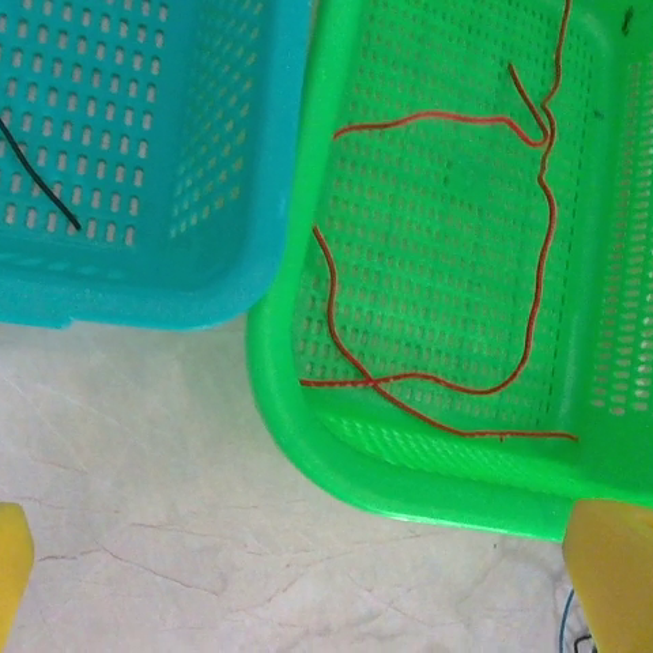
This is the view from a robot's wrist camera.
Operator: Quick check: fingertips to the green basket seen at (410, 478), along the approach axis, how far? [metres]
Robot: approximately 0.087 metres
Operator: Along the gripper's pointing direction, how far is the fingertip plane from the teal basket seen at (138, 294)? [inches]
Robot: approximately 3.2 inches
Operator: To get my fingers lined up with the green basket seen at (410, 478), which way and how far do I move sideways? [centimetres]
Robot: 4.3 centimetres right
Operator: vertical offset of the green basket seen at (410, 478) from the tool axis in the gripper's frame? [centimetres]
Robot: 6.5 centimetres down
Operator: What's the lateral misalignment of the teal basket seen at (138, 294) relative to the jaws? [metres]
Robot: 0.047 metres left
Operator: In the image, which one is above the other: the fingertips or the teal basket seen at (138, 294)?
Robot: the teal basket seen at (138, 294)
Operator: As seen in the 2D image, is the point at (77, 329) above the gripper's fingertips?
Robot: yes
